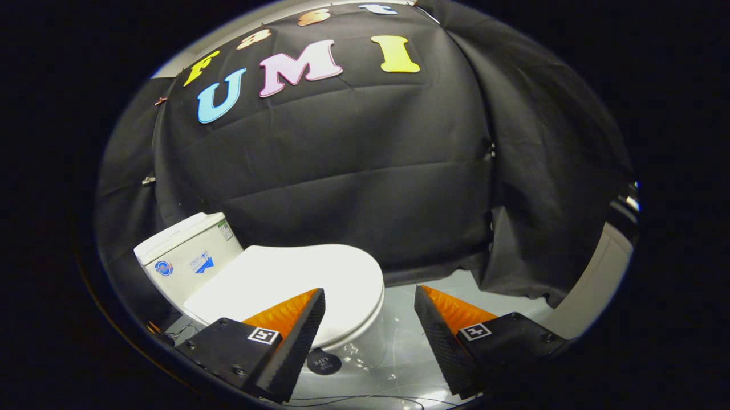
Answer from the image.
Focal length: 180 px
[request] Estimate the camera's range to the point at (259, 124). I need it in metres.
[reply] Depth: 0.586 metres.
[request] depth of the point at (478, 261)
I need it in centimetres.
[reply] Close to 99.2 centimetres.
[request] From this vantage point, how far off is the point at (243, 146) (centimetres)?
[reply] 61.2 centimetres, roughly.
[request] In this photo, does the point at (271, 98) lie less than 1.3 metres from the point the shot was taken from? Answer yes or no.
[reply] Yes.
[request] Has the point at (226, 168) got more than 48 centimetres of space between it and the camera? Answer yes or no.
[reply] Yes.
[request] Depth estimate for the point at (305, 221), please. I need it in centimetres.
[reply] 75.1 centimetres.
